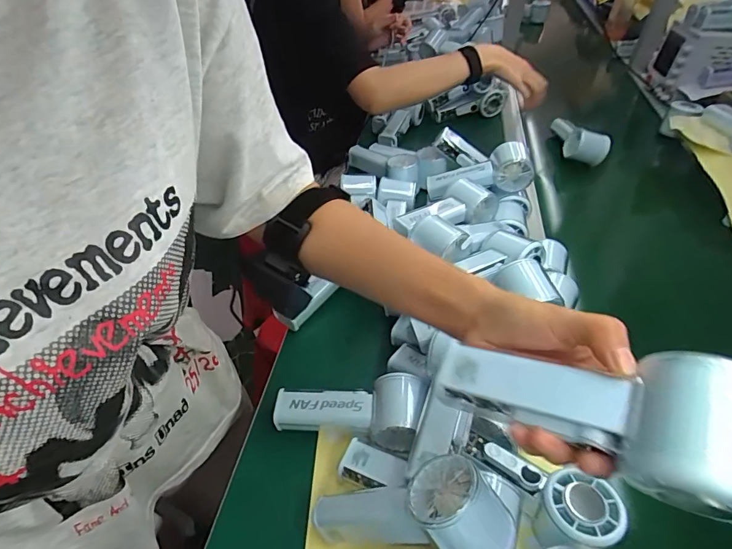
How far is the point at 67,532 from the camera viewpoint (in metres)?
0.32

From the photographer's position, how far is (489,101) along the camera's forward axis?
3.055 feet

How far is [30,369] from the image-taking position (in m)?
0.16

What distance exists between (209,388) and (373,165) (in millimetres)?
462

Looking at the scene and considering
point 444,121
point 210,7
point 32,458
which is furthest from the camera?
point 444,121

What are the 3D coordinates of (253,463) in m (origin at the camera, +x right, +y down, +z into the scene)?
(-0.111, 0.186, 0.421)

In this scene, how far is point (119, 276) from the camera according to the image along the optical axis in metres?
0.18

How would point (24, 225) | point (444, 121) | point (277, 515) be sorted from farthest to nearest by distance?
point (444, 121), point (277, 515), point (24, 225)

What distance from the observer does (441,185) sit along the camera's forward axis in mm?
661

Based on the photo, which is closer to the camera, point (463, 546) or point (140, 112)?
point (140, 112)

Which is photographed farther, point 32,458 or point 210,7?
point 210,7

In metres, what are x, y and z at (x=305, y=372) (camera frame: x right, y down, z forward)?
(-0.070, 0.112, 0.492)

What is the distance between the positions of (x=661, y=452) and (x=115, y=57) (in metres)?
0.29

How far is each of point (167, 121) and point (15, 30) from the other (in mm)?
62

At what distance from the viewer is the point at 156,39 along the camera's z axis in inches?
7.42

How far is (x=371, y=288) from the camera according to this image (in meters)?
0.34

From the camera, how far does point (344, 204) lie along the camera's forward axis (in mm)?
354

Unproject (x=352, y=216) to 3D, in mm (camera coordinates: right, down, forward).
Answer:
(-12, -47, 351)

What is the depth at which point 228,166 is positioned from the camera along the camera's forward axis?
0.29 m

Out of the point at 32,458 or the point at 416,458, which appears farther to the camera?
the point at 416,458

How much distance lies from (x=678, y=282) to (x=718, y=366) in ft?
2.79

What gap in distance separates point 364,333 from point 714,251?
0.64m

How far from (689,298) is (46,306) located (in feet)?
3.43
